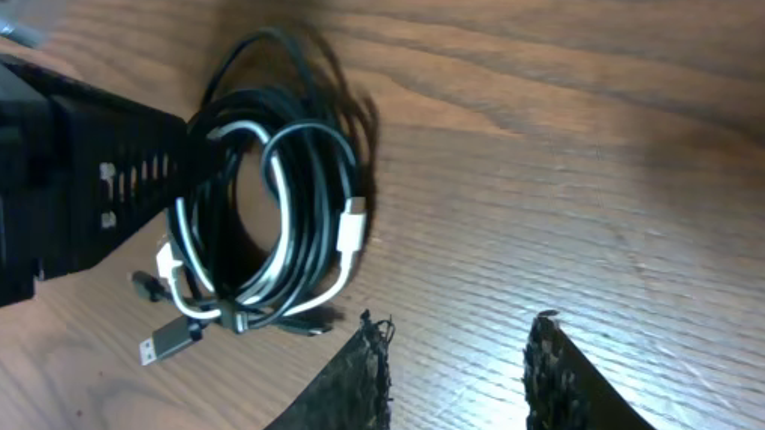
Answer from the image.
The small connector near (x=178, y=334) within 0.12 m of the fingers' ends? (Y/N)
N
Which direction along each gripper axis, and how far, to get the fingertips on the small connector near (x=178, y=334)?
0.149 m left; 0.113 m down; 0.137 m forward
